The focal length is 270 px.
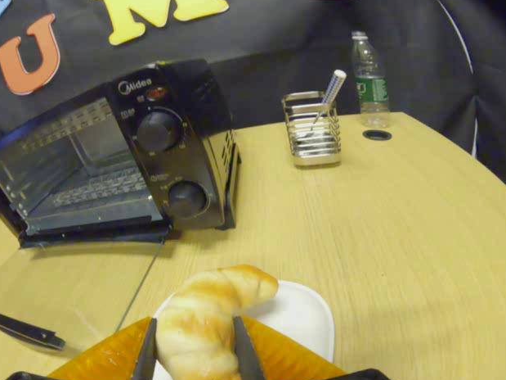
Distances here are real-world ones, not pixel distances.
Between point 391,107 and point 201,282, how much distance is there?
751mm

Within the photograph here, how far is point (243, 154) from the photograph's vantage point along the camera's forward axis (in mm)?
520

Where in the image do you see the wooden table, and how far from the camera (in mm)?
[404,246], 245 mm

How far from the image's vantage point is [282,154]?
0.492 meters

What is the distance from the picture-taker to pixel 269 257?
0.859 feet

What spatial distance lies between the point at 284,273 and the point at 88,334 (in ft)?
0.679

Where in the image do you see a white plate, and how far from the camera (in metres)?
[297, 319], 0.173 metres

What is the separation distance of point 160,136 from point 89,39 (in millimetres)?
657

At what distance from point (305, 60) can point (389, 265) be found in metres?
0.588

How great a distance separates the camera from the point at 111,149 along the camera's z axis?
424mm

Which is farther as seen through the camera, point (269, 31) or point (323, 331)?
point (269, 31)

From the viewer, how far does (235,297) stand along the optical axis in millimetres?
146

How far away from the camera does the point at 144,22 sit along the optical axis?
21.08 inches

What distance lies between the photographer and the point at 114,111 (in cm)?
19.7

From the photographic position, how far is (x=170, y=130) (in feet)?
0.674

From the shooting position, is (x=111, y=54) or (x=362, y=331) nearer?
(x=362, y=331)

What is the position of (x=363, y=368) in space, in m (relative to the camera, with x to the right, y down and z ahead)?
(0.091, 0.138, 0.140)

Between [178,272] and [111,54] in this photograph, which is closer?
[178,272]

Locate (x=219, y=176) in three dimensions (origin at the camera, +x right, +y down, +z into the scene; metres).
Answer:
(-0.034, -0.016, 0.272)
